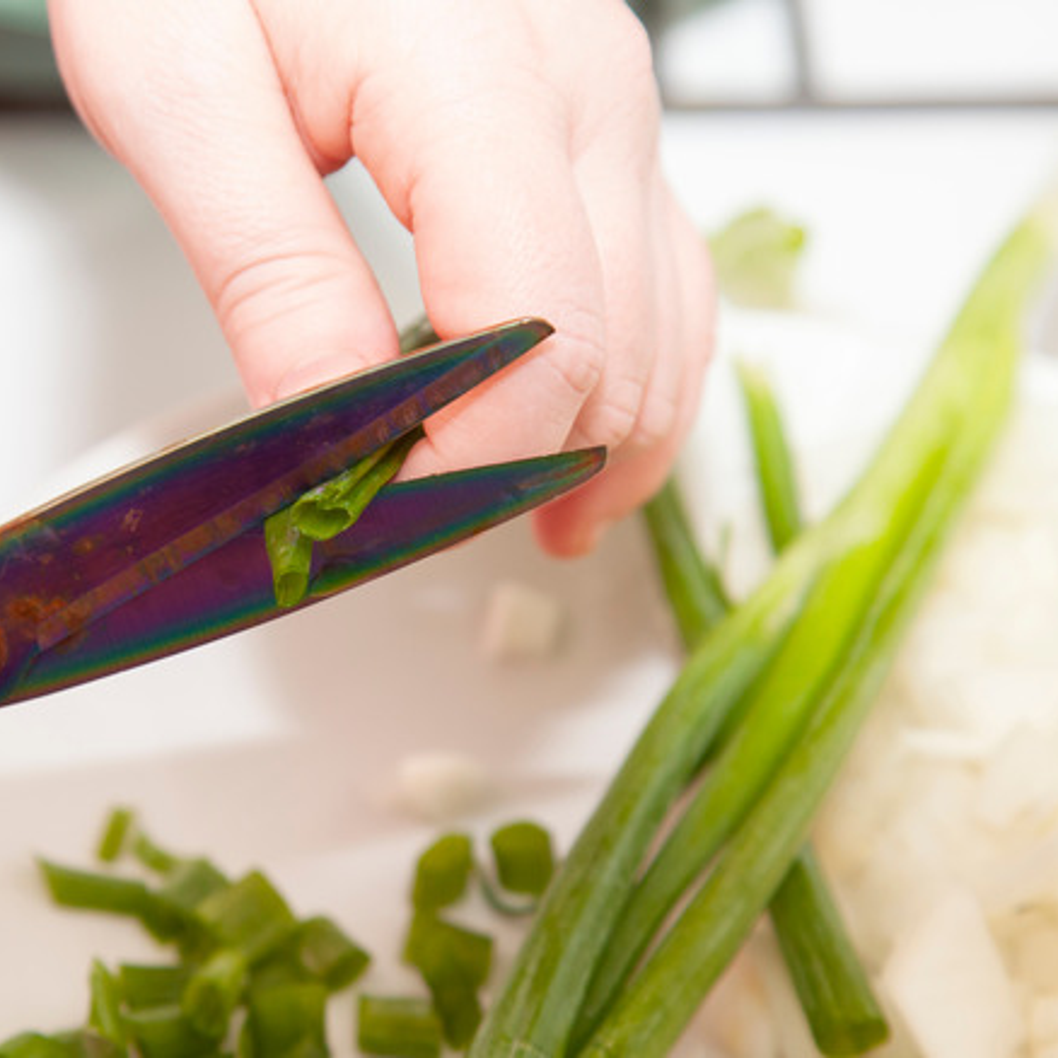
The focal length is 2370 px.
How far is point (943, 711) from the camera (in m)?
0.334
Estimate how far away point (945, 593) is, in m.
0.346
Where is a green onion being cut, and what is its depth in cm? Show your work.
Pixel: (334, 498)
Edges: (276, 602), (436, 332)
Size in pixels = sqrt((436 - 276)^2 + (602 - 332)^2) = 314 px
True size: about 3.4 cm
Distance = focal length * true size / size in pixels = 2370 * 3.4 / 314 = 25.7 cm
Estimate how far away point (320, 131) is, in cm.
28.9
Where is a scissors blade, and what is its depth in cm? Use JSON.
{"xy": [64, 573], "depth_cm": 26.5}
